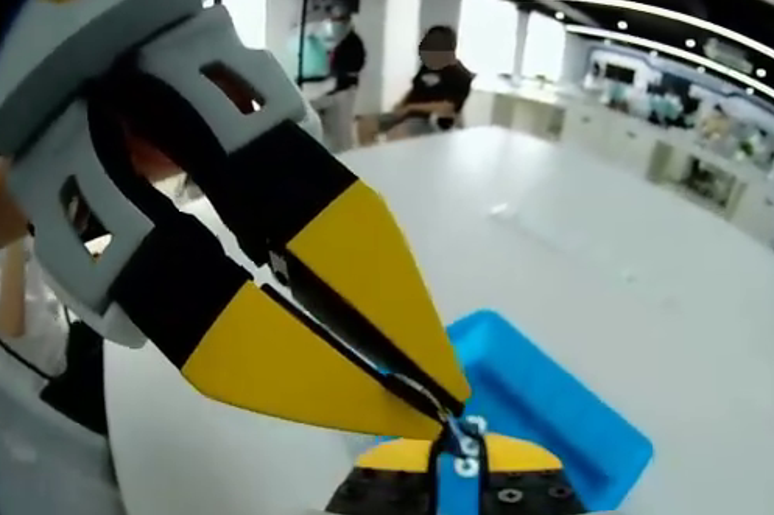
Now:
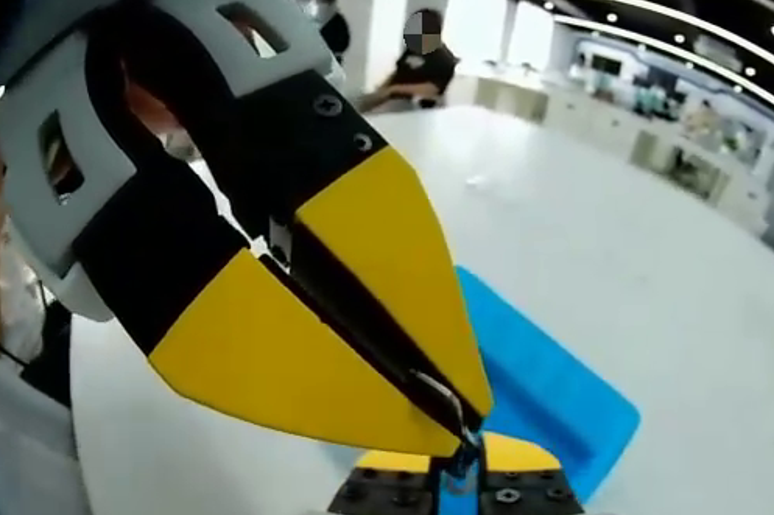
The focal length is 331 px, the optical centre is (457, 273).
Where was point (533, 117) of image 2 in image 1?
[550, 132]
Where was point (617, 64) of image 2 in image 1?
[631, 72]
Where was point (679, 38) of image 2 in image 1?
[690, 42]
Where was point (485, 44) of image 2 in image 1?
[498, 57]
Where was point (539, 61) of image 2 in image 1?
[553, 73]
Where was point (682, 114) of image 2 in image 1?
[697, 120]
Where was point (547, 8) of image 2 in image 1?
[558, 18]
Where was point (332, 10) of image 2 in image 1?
[346, 28]
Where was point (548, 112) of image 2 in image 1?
[565, 127]
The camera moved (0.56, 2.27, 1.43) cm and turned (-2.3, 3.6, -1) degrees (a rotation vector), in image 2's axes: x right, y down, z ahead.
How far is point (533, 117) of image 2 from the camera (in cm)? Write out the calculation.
Match in image 1: (550, 132)
Lens distortion: too large to triangulate
Estimated depth ~ 269.5 cm
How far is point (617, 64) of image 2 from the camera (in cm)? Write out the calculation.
Match in image 1: (631, 72)
Lens distortion: too large to triangulate
Estimated depth ~ 360.1 cm
